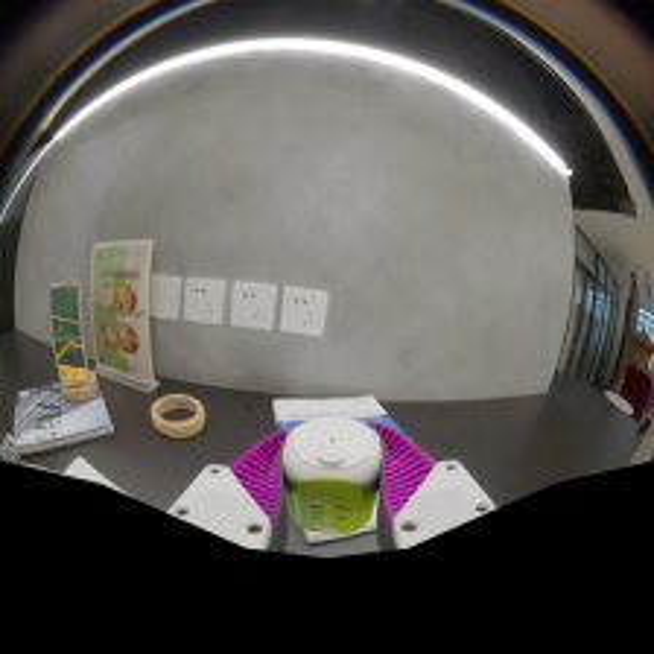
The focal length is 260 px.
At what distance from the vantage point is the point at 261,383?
590mm

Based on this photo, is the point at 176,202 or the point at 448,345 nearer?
the point at 176,202

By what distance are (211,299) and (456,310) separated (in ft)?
1.96

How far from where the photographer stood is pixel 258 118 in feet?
1.43

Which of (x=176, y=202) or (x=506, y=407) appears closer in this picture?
(x=176, y=202)

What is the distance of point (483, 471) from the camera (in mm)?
362

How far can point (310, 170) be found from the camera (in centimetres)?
48.8

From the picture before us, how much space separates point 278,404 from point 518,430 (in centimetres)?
62.4

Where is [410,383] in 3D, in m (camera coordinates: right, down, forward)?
(0.216, 0.151, 0.633)

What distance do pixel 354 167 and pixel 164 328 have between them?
585mm

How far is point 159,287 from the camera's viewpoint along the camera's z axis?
0.51 metres

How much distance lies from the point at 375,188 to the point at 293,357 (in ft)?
1.42

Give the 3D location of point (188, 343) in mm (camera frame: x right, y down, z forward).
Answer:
(-333, 40, 547)

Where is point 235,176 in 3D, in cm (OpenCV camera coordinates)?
(-20.6, -33.3, 47.1)

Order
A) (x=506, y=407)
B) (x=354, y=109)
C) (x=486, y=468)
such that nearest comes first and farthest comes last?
(x=486, y=468)
(x=354, y=109)
(x=506, y=407)

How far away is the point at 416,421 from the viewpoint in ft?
1.80

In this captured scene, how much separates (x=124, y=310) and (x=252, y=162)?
17.80 inches

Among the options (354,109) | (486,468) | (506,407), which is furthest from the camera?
(506,407)

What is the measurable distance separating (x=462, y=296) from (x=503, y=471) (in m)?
0.44

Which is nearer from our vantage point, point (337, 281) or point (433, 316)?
point (337, 281)

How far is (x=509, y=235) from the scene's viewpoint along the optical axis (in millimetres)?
569

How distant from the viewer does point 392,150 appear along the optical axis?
48.9 centimetres

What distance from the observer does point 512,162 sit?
51.2 cm
